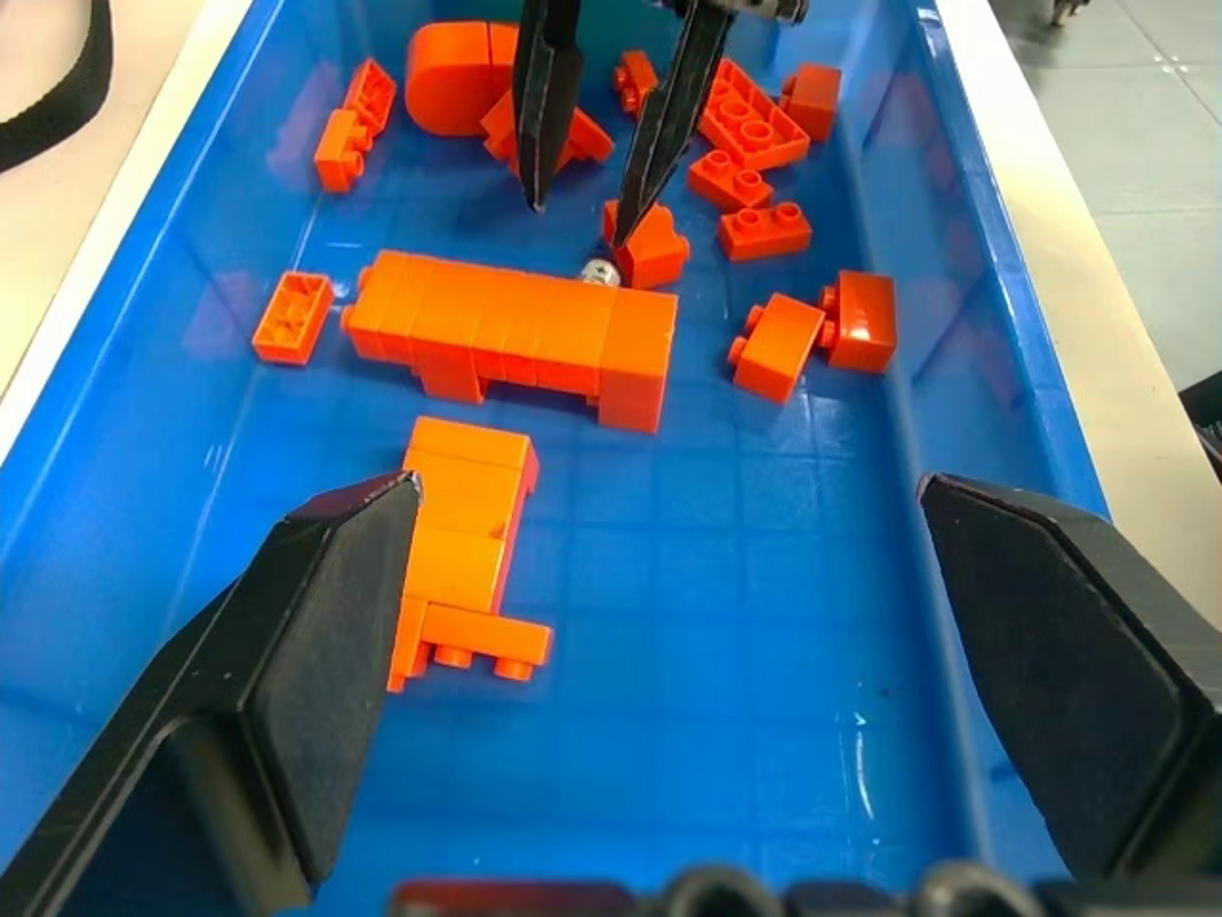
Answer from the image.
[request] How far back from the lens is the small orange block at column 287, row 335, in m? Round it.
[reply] 0.23 m
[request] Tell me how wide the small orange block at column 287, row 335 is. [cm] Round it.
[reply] 2 cm
